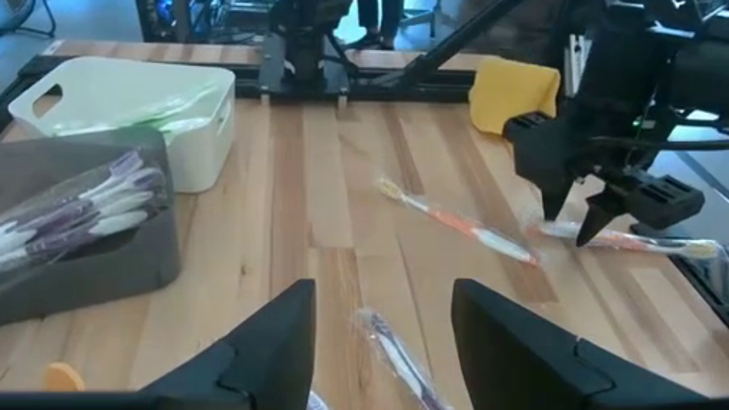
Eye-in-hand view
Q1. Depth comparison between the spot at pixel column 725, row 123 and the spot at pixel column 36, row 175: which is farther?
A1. spot at pixel column 36, row 175

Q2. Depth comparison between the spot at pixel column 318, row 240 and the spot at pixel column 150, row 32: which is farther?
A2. spot at pixel column 150, row 32

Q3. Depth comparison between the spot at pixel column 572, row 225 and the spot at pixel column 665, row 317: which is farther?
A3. spot at pixel column 572, row 225

